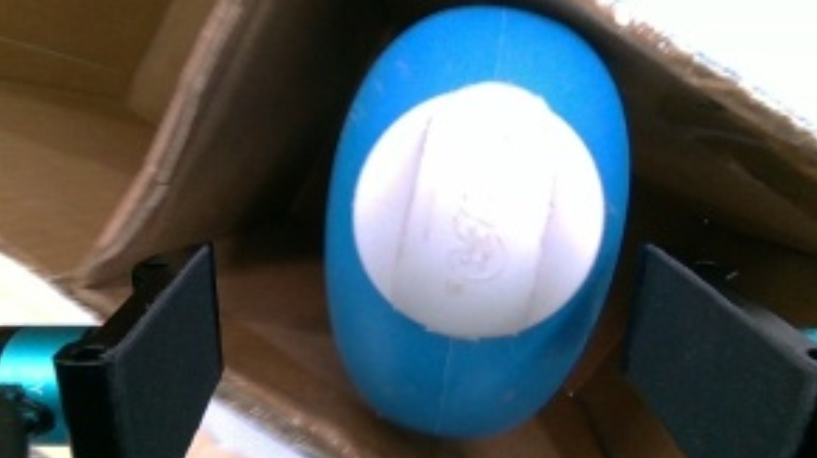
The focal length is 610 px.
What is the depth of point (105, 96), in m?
0.239
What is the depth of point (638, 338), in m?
0.101
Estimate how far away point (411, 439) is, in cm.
14.2
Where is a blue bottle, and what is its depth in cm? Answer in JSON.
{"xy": [475, 214], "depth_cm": 8.7}
